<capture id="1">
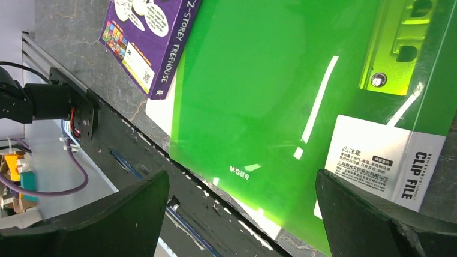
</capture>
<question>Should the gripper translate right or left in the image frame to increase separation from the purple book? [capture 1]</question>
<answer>right</answer>
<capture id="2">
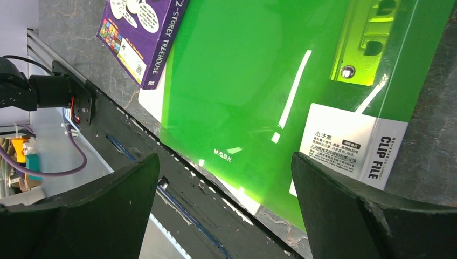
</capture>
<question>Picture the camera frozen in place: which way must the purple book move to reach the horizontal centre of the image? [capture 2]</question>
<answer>right</answer>
